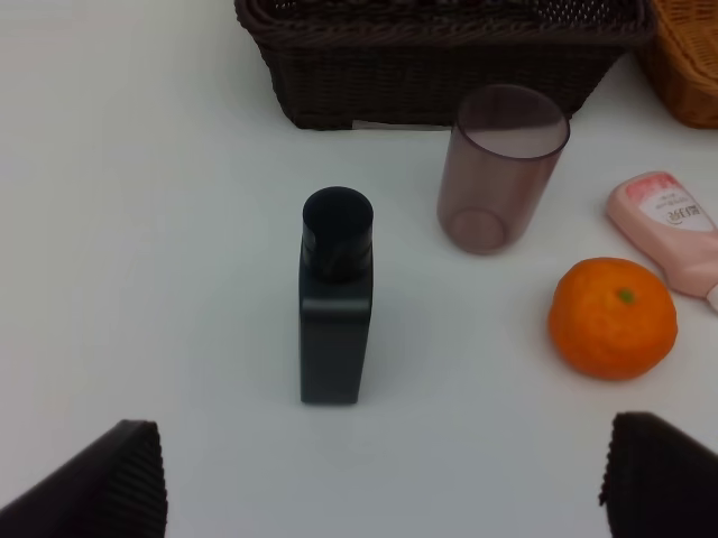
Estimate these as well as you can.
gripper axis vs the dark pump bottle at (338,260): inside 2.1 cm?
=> no
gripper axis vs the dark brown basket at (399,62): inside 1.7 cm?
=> no
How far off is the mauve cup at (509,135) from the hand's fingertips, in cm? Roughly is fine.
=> My estimate: 33 cm.
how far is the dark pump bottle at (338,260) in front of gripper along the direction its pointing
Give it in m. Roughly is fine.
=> Looks like 0.16 m.
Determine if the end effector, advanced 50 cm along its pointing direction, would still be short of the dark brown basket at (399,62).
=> no
